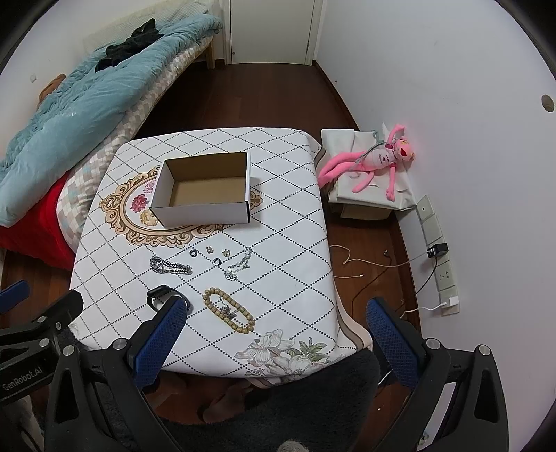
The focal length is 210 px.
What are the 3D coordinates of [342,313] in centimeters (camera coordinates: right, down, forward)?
(13.1, 15.2, 39.1)

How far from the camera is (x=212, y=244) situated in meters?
0.376

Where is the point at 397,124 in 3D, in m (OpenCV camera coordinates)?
(0.521, -0.483, 0.725)

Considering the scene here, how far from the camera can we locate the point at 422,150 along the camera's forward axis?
2.032ft

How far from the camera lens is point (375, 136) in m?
0.869

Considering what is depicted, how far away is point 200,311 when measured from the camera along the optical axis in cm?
32.4

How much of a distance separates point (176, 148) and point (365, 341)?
0.620m

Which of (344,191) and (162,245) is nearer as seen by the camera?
(162,245)

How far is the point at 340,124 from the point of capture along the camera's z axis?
4.176 feet

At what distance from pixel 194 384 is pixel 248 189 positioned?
2.285ft

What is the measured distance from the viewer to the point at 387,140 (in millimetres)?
726

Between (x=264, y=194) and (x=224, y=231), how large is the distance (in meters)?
0.112

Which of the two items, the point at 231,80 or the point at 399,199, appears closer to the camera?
the point at 399,199

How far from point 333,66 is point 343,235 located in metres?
1.459

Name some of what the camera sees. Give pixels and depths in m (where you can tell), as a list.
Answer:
- silver chain bracelet (170,266)
- thin silver chain (240,265)
- black wristband (163,294): 0.326 m
- pink plush toy (375,160): 0.765 m
- empty white cardboard box (203,210): 0.348 m
- wooden bead bracelet (229,311)

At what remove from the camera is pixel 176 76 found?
823mm

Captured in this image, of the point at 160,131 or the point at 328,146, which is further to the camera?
the point at 160,131

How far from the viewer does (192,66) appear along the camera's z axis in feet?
5.272
